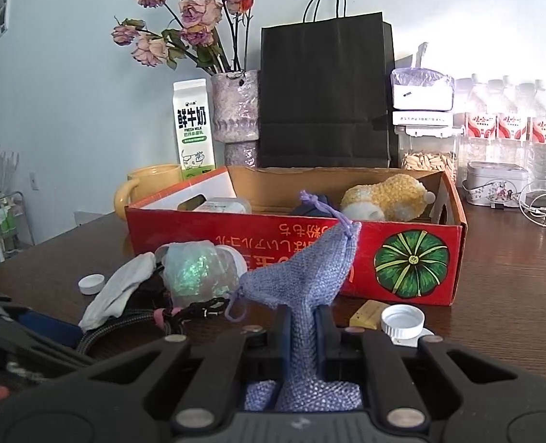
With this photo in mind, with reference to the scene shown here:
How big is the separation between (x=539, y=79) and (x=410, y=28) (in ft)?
0.892

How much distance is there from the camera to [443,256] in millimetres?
250

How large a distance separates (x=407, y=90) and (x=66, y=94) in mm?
1236

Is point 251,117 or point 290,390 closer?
point 290,390

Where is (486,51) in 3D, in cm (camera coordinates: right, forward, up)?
(40.1, 53.9, 33.2)

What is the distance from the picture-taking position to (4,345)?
0.376 ft

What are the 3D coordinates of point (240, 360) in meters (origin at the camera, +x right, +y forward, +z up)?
(-0.008, 0.080, -0.033)

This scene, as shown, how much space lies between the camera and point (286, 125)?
0.675 metres

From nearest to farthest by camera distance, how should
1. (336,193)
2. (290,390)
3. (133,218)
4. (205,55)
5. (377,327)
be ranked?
(290,390), (377,327), (133,218), (336,193), (205,55)

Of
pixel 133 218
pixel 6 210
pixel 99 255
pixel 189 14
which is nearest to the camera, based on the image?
pixel 133 218

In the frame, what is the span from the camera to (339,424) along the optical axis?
2.08 inches

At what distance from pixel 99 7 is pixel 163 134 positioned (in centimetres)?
56.0

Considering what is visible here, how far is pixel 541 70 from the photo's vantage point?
1.628ft

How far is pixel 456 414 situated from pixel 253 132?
0.704m

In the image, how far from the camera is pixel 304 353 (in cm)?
10.8

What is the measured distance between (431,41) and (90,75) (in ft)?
3.521

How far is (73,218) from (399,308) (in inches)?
57.47

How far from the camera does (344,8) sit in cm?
63.8

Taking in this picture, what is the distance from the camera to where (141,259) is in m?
0.300

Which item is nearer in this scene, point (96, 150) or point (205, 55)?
point (205, 55)

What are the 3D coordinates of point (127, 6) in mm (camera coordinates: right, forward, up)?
(-468, 906, 670)

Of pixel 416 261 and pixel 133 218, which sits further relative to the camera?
pixel 133 218

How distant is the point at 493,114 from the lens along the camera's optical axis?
545mm
